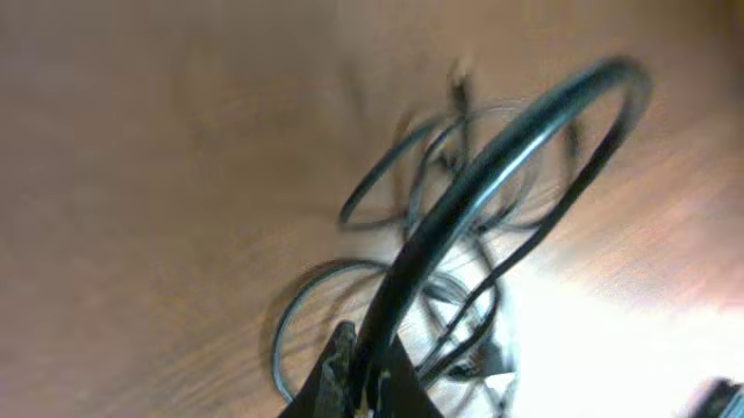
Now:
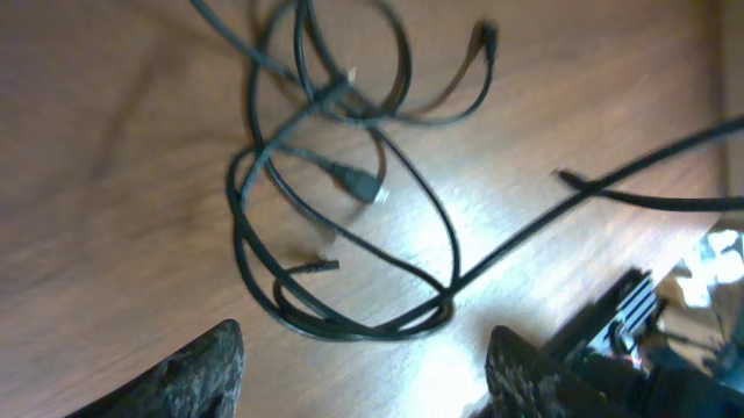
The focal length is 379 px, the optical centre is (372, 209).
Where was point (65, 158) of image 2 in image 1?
[155, 339]
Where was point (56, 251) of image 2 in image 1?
out of view
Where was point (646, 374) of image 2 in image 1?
out of view
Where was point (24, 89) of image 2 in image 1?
[129, 284]
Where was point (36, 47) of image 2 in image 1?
[140, 246]
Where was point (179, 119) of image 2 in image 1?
[251, 289]
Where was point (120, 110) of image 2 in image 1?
[202, 290]
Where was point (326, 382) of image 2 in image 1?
out of view
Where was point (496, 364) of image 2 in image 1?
on the gripper
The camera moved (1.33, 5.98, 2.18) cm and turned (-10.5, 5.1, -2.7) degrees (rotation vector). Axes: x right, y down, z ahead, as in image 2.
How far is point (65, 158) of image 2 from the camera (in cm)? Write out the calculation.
Same point in image 1: (155, 339)
Lens distortion: small
With the camera's turn undone = (155, 339) rotated by (10.5, -5.1, 2.7) degrees = (114, 259)
Disparity in y = 259 − 158 = 101 px
Pixels from centre = 259 − 209 = 50 px
Depth = (focal length × move down − pixels from centre × move ahead) / disparity = (379 × 5.98 − 50 × 2.18) / 101 = (2266.42 − 109) / 101 = 2157.42 / 101 = 21.4 cm
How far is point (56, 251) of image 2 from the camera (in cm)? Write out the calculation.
Same point in image 1: out of view, so can't triangulate
Estimated depth ≈ 20.8 cm
